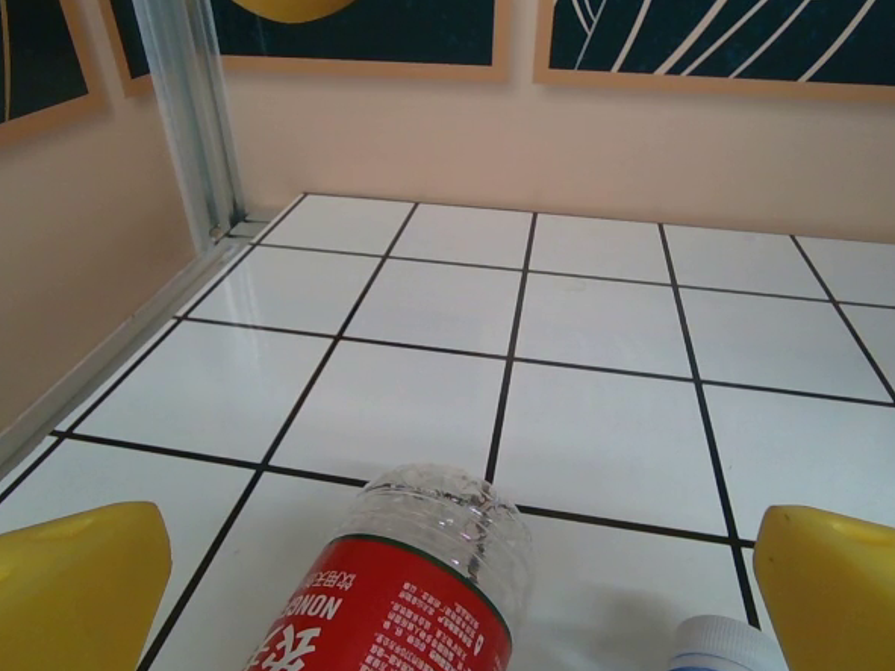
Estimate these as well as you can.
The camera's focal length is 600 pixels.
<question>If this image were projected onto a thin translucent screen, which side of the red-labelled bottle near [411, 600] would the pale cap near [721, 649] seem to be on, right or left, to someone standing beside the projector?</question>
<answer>right</answer>
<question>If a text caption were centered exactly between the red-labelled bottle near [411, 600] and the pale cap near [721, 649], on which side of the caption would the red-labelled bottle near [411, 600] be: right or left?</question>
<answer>left</answer>
